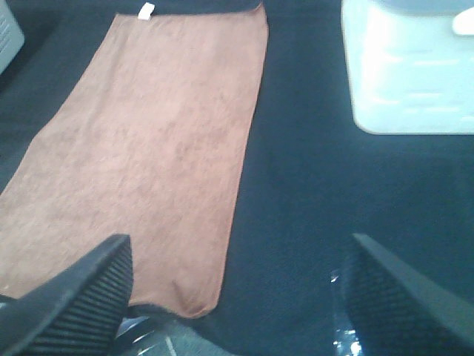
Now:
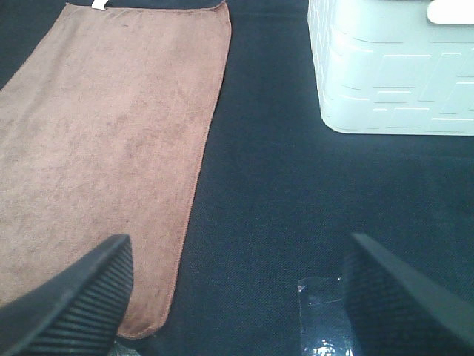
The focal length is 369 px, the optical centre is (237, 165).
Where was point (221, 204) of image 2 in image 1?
[262, 202]
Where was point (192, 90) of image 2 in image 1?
[232, 95]
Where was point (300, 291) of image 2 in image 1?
[333, 280]
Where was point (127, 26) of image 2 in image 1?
[171, 34]
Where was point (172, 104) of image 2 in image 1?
[215, 109]
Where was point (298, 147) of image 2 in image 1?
[332, 147]
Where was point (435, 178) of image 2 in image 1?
[464, 176]
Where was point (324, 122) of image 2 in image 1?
[357, 123]
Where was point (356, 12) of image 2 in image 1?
[385, 26]
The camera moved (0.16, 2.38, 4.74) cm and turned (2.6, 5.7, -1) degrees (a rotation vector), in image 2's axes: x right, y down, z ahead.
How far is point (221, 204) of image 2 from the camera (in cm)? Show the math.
Match in image 1: (262, 202)
Lens distortion: small
Without the rotation = (262, 202) rotated by (-2.6, -5.7, 1) degrees = (224, 219)
Parallax in y = 219 - 204 = 15 px
Pixels from centre = 219 - 165 = 54 px
Depth = (focal length × move down - pixels from centre × move ahead) / parallax = (369 × 2.38 - 54 × 4.74) / 15 = (878.22 - 255.96) / 15 = 622.26 / 15 = 41.5 cm
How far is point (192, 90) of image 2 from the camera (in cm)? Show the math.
Match in image 1: (232, 95)
Lens distortion: small
Without the rotation = (232, 95) rotated by (-2.6, -5.7, 1) degrees = (196, 111)
Parallax in y = 111 - 90 = 21 px
Pixels from centre = 111 - 165 = -54 px
Depth = (focal length × move down - pixels from centre × move ahead) / parallax = (369 × 2.38 - (-54) × 4.74) / 21 = (878.22 - (-255.96)) / 21 = 1134.18 / 21 = 54.0 cm
